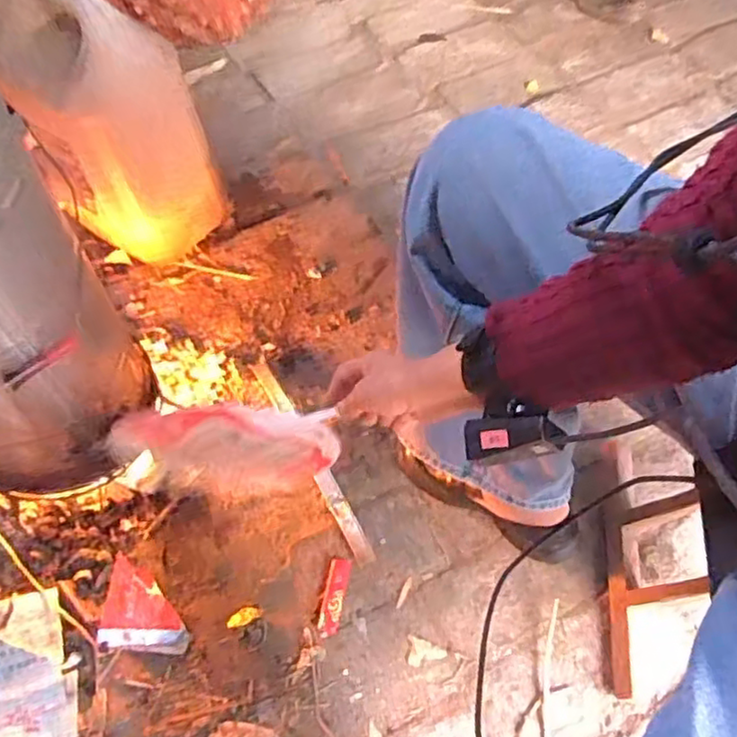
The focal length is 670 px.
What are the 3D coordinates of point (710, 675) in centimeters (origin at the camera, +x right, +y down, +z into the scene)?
(18.8, 16.9, 33.7)

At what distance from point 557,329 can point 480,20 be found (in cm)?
122.2

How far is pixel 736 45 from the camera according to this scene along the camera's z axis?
4.659 ft

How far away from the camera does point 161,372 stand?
0.95 metres

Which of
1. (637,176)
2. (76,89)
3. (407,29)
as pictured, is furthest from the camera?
(407,29)

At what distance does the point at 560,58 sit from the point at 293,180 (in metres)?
0.62

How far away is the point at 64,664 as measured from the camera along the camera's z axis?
746 mm

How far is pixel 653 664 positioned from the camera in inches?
28.21

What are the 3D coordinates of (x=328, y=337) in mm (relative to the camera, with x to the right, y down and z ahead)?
(-56, -43, 984)

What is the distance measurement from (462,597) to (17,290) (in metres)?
0.56

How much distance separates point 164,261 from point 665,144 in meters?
0.89

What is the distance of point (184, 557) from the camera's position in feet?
2.68

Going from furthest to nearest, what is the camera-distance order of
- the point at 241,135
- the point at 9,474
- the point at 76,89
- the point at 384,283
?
the point at 241,135
the point at 384,283
the point at 76,89
the point at 9,474

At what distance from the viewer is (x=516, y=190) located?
50.5cm

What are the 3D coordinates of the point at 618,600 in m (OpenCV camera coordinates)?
(0.286, 0.265, 0.717)

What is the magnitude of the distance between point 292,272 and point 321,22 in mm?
651

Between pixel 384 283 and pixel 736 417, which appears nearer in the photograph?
pixel 736 417

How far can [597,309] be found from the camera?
1.283ft

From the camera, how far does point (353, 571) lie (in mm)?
801

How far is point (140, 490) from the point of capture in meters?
0.85

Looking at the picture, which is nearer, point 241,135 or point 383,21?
point 241,135

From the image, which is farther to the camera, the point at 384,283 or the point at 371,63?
the point at 371,63

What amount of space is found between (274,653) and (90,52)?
28.65 inches
